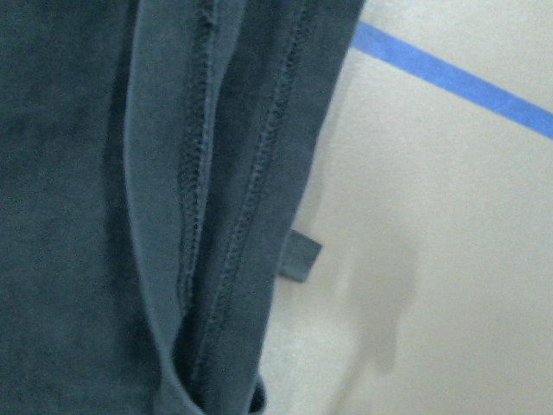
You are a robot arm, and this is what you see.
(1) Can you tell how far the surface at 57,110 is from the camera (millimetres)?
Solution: 123 mm
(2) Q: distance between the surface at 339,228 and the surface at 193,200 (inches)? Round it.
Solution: 2 in
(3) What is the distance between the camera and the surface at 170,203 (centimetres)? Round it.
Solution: 13 cm
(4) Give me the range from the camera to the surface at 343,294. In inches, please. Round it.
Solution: 6 in
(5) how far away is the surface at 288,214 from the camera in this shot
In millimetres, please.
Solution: 140 mm
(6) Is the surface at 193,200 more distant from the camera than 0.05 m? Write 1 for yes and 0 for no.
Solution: 1
